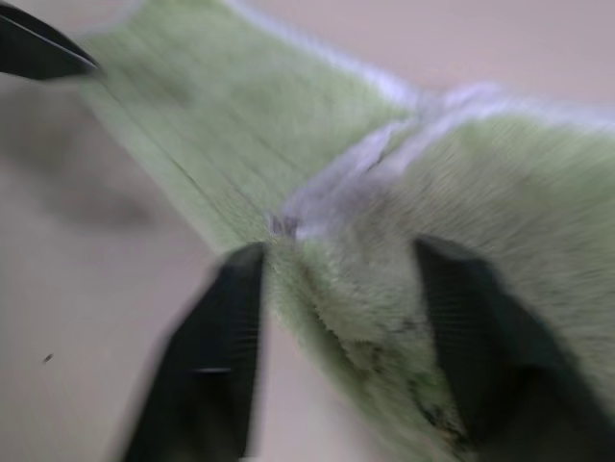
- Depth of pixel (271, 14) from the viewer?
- about 9.2 inches
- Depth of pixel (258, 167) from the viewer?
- about 6.7 inches
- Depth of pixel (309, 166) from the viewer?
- about 6.3 inches
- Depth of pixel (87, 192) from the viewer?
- about 7.4 inches
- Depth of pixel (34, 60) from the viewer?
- about 5.7 inches
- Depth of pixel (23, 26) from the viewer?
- about 5.5 inches
